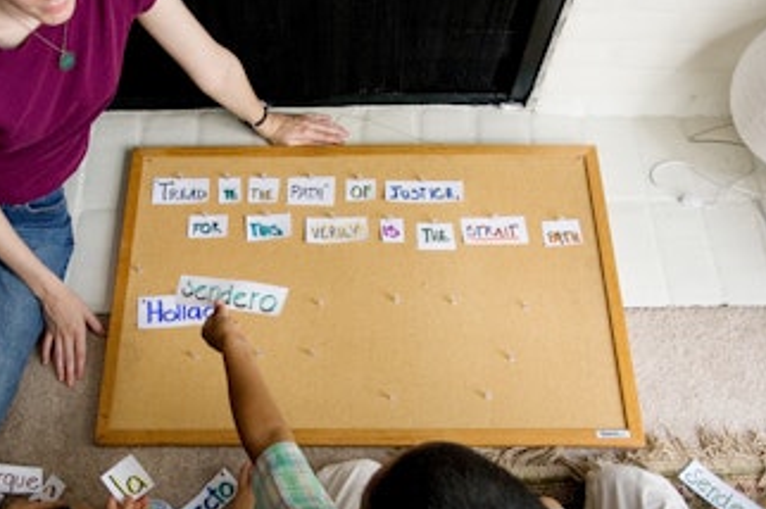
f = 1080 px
(1) Checking: how far is pixel (158, 317) from my camera right now?
Solution: 6.4 feet
(2) If I'm looking through this camera, how far away is the white word card at pixel (231, 293)?
Solution: 6.5 feet
(3) Between pixel (403, 236) and the cork bulletin board at pixel (372, 293), how far is it?
Solution: 0.4 feet
(4) Give the depth of the cork bulletin board at pixel (372, 293) relative to the camera.
Solution: 6.4 feet
(5) Work out how far pixel (34, 391) is from the camera's viewpoint.
Solution: 6.4 feet
